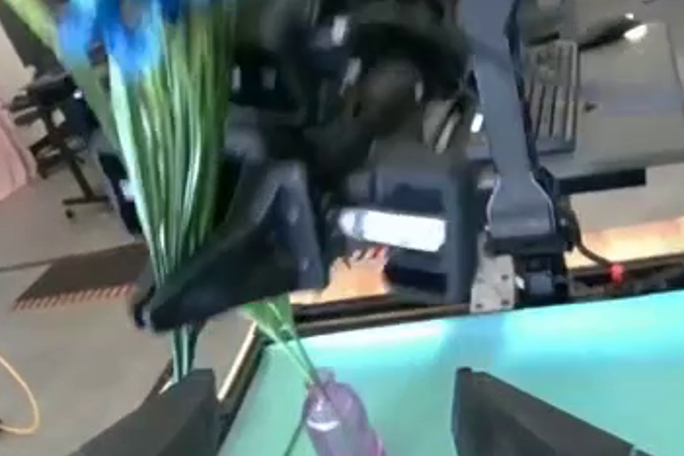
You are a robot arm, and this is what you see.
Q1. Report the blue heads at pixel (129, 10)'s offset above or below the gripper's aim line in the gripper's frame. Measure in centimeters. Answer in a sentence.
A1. Aligning the fingers with the blue heads at pixel (129, 10), as seen in the wrist camera, takes a vertical move of 6.8 cm up.

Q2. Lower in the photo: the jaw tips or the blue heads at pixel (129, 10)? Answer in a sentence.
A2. The jaw tips are lower in the photo.

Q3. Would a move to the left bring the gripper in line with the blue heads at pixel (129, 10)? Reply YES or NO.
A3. YES

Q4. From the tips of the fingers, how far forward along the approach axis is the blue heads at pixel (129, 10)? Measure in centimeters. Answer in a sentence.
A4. The forward distance from the fingertips along the gripper's pointing direction to the blue heads at pixel (129, 10) is 10.0 cm.

